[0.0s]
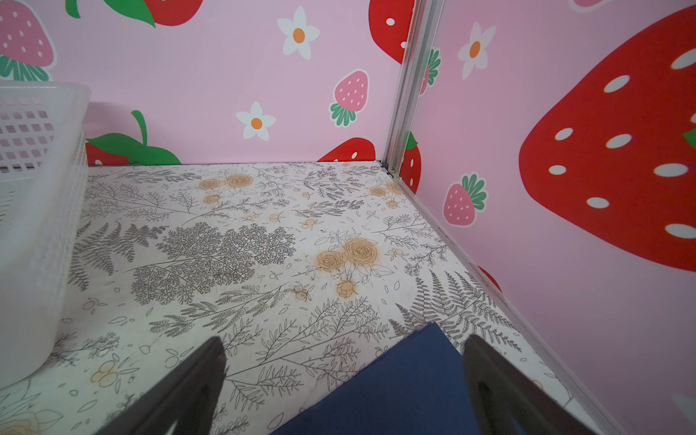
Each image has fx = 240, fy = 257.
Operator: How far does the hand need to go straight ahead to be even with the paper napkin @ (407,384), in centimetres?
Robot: 5.0
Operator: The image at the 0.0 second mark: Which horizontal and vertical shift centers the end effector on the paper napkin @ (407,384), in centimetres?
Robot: right 5.0, down 10.8
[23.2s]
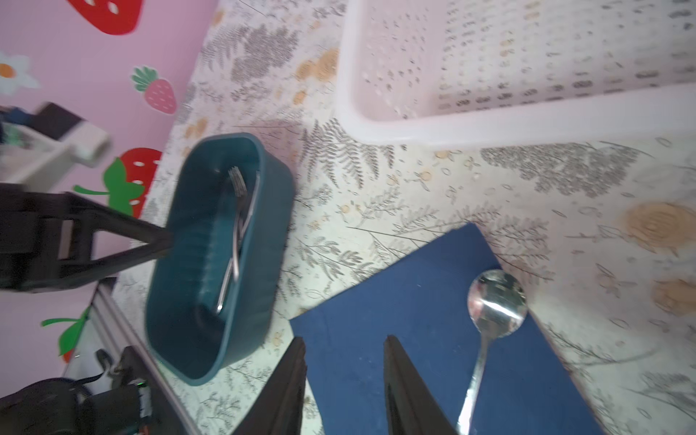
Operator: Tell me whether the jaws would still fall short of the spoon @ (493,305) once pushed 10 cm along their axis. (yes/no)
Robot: No
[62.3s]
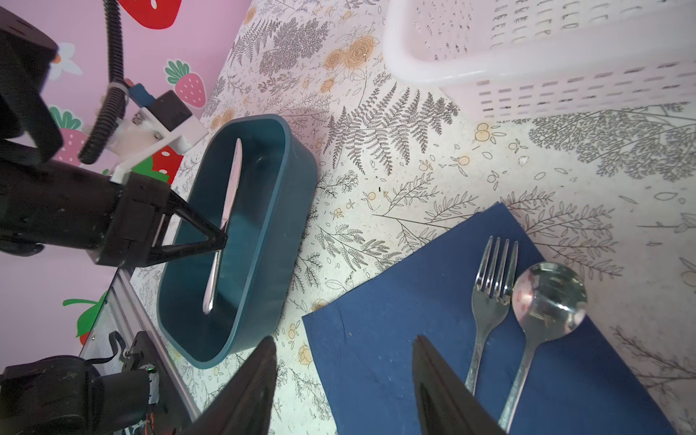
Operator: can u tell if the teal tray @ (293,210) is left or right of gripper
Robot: left
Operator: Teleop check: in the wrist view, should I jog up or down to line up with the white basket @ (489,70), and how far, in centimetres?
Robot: up 9.1
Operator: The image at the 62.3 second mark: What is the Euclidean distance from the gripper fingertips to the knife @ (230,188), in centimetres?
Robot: 24.2
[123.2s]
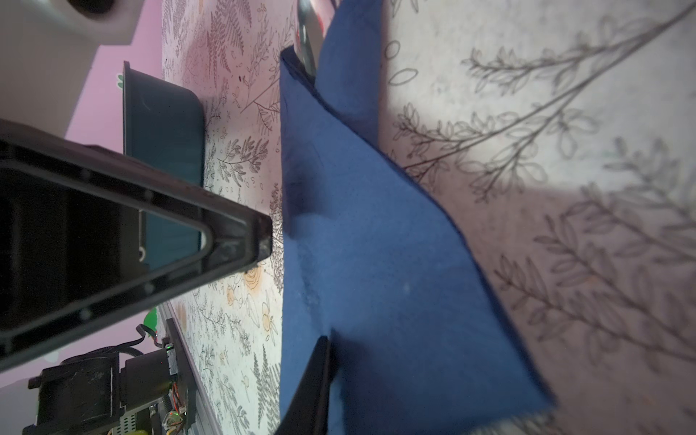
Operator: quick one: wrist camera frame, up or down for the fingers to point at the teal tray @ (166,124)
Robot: up
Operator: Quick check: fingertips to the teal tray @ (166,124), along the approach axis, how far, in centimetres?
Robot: 18.9
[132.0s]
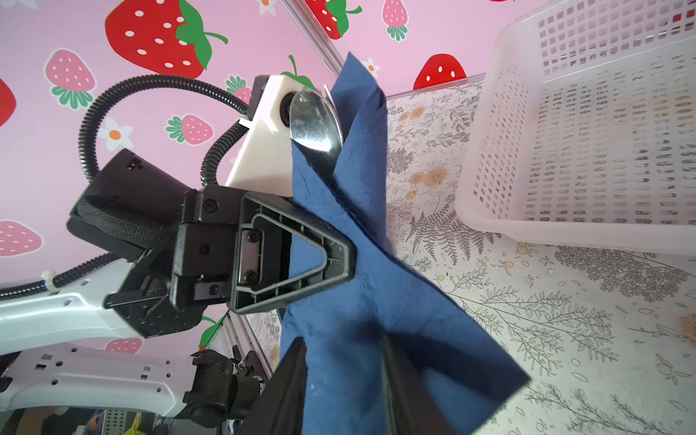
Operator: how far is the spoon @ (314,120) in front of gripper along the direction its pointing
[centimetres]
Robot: 6.1
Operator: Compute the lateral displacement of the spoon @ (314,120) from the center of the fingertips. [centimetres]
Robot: left 1.2
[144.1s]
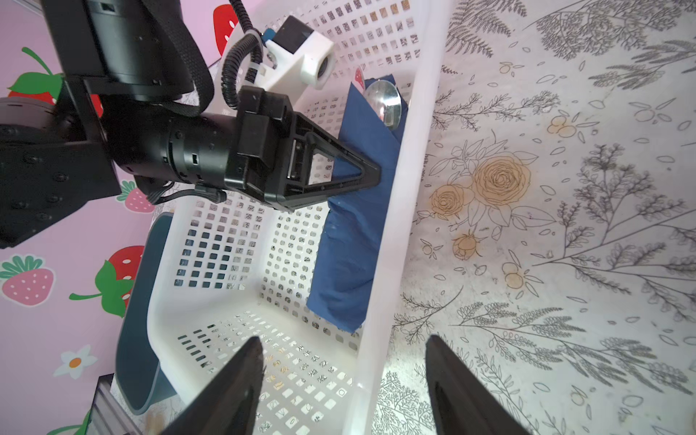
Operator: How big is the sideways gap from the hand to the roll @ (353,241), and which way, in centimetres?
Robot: right 1.0
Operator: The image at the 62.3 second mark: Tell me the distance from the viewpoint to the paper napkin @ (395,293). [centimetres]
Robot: 20.8
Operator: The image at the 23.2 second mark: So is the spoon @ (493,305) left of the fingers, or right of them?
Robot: right
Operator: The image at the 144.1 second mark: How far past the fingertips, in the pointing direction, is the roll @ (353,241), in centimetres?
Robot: 11.0
